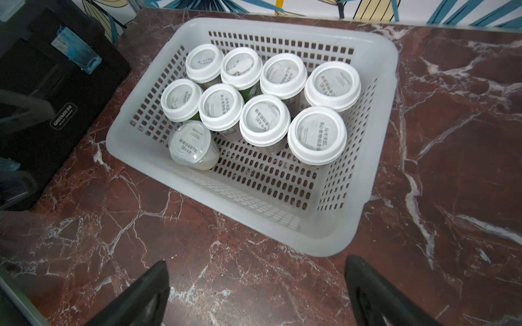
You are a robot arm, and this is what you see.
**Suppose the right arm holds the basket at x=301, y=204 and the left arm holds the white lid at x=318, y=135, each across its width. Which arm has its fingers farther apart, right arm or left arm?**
right arm

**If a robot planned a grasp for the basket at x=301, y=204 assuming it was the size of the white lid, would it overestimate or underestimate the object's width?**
underestimate

